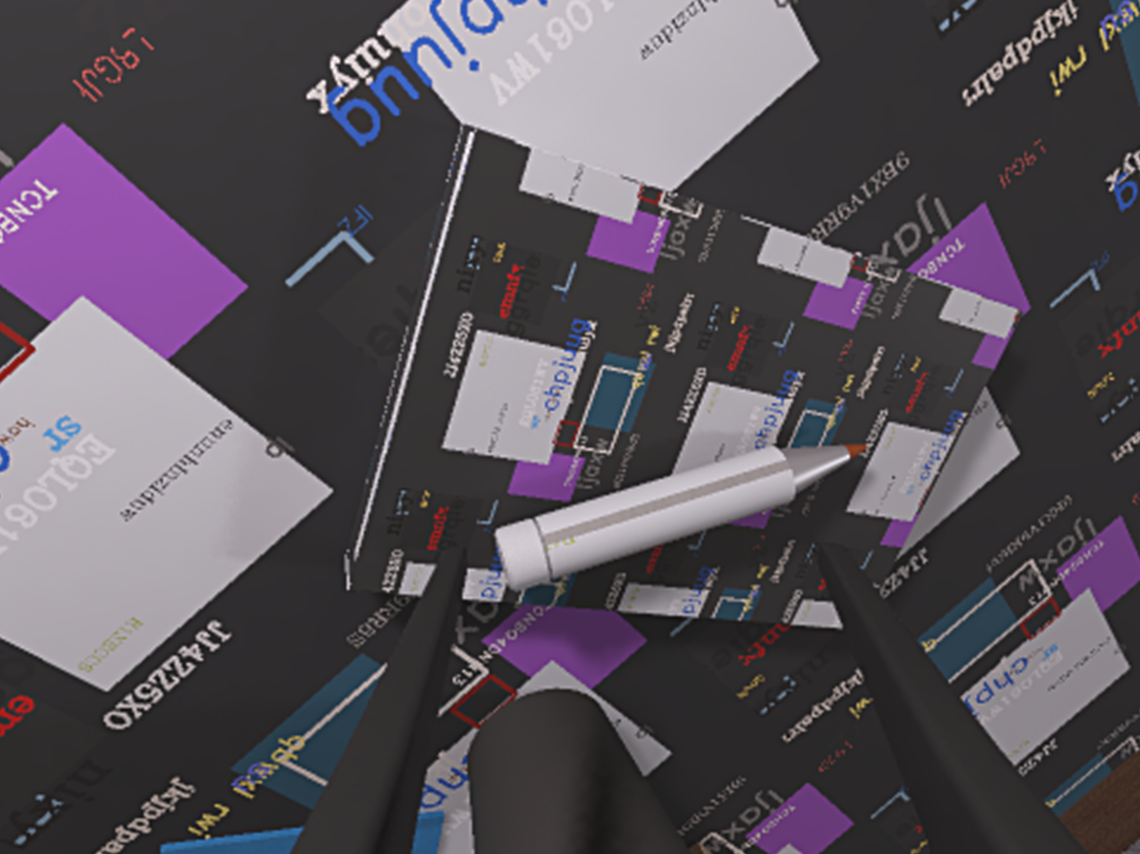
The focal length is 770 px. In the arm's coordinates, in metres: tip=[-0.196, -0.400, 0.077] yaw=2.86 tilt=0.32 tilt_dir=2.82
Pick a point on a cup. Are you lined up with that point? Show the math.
Cup: pixel (579, 836)
Where the gripper would land: (565, 436)
Gap right in the image ≈ -0.011 m
Gap up in the image ≈ -0.098 m
Image right, in the arm's axes = (cos(yaw), sin(yaw)) = (cos(2.86), sin(2.86)) = (-0.961, 0.278)
Image up, in the arm's axes = (-sin(yaw), cos(yaw)) = (-0.278, -0.961)
Move = gap right × image right + gap up × image up = -0.011 × (-0.961, 0.278) + (-0.098) × (-0.278, -0.961) = (0.038, 0.091) m
New position = tip + move = (-0.196, -0.400) + (0.038, 0.091) = (-0.158, -0.309) m
Length of the move = √(0.038² + 0.091²) = 0.099 m
Lined up (within 0.02 m)? 0.099 ≥ 0.02, so no
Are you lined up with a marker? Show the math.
Marker: pixel (662, 510)
Where the gripper would land: (565, 436)
Gap right in the image ≈ 0.022 m
Gap up in the image ≈ -0.020 m
Image right, in the arm's axes = (cos(yaw), sin(yaw)) = (cos(2.86), sin(2.86)) = (-0.961, 0.278)
Image up, in the arm's axes = (-sin(yaw), cos(yaw)) = (-0.278, -0.961)
Move = gap right × image right + gap up × image up = 0.022 × (-0.961, 0.278) + (-0.020) × (-0.278, -0.961) = (-0.016, 0.025) m
New position = tip + move = (-0.196, -0.400) + (-0.016, 0.025) = (-0.212, -0.375) m
Length of the move = √((-0.016)² + 0.025²) = 0.030 m
Lined up (within 0.02 m)? 0.030 ≥ 0.02, so no
